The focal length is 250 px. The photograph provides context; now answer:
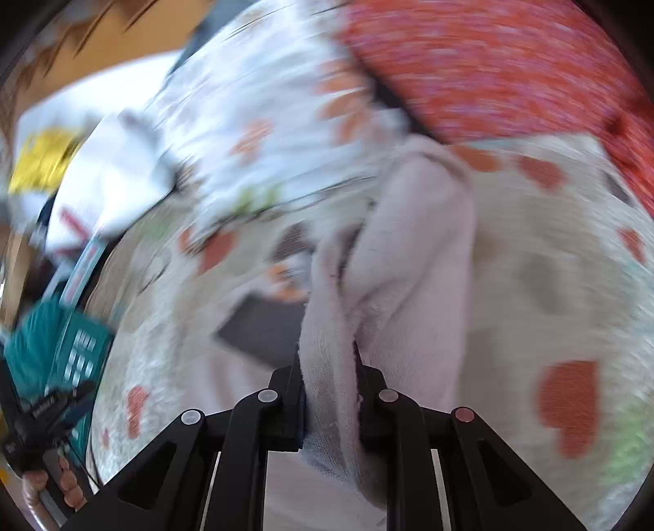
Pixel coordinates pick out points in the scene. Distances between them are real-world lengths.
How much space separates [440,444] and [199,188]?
1.652ft

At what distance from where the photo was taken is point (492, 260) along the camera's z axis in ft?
0.715

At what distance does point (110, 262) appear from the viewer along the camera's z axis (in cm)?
49.2

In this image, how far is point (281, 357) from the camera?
0.250m

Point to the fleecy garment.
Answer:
(409, 253)

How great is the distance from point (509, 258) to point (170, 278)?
537mm

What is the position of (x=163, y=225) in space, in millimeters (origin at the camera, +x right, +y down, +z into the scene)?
(-445, -156, 588)

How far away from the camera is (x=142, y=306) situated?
411mm

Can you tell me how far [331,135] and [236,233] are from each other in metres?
0.228

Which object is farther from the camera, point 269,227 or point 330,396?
point 269,227

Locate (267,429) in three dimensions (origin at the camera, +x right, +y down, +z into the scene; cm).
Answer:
(-1.7, 4.6, 6.7)

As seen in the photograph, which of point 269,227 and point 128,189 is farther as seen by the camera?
point 128,189

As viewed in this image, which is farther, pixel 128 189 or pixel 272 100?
pixel 128 189

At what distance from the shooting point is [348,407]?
75 millimetres

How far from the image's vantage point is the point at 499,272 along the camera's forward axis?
0.685 feet

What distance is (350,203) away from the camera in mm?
346

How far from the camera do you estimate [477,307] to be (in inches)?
7.89

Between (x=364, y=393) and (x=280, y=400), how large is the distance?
2.9cm
